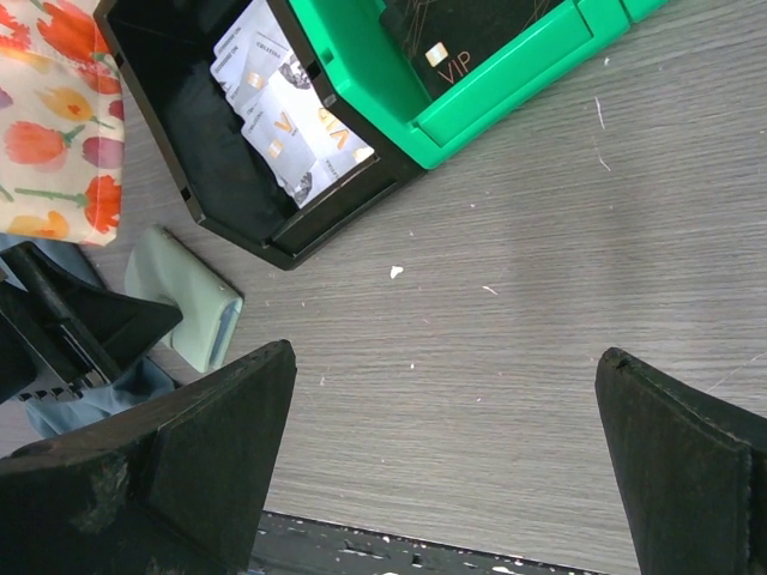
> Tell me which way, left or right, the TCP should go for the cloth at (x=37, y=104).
Easy: left.
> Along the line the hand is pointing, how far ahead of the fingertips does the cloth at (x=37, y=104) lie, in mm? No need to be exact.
Roughly 181 millimeters.
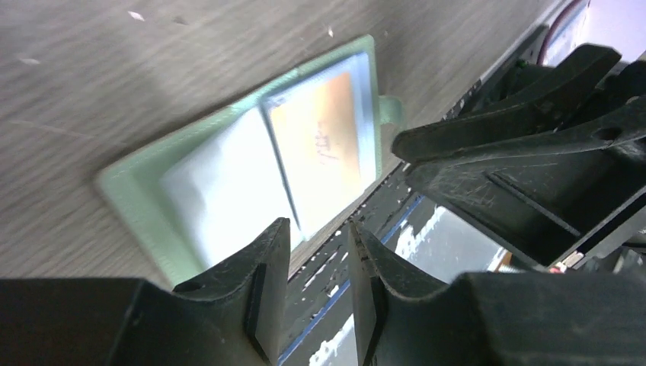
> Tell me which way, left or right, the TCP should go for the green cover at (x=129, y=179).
Easy: left.
